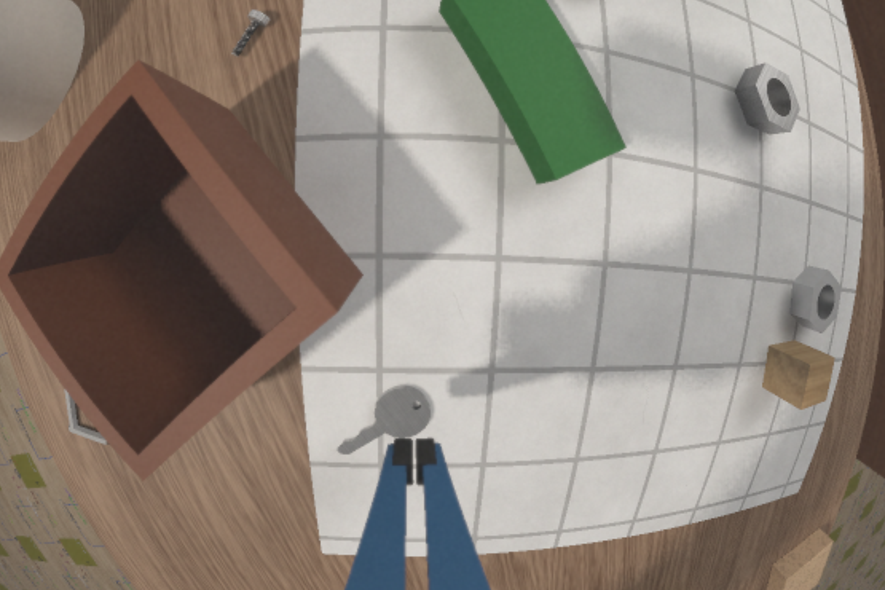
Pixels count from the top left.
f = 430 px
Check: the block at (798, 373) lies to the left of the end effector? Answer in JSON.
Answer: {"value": false}
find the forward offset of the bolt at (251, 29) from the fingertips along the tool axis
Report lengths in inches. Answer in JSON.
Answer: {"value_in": 1.3}
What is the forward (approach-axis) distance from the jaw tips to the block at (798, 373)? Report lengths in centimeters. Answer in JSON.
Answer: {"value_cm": 1.6}
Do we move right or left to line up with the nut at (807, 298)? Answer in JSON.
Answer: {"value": "right"}
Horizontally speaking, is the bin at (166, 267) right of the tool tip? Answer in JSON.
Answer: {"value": false}
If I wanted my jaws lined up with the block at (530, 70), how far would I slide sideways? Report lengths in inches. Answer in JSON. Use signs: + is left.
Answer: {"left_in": -1.6}
